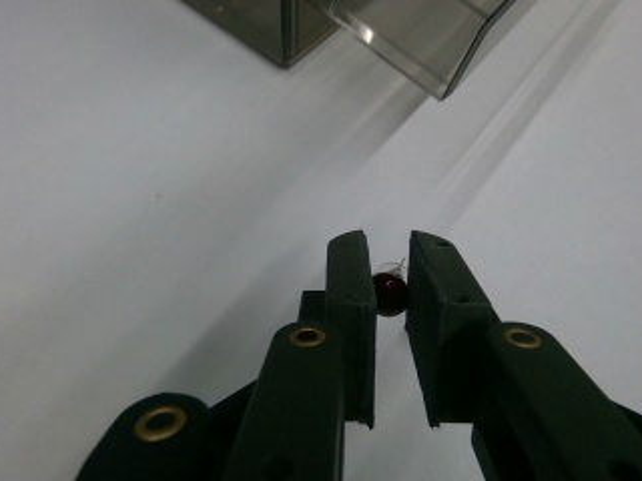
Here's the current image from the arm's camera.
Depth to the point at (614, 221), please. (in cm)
17.0 cm

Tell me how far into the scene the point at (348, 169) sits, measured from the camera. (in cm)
17.2 cm

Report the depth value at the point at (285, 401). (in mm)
58 mm

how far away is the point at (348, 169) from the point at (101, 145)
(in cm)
9.3 cm

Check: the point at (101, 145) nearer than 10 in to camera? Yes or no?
yes

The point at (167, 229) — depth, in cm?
15.7 cm

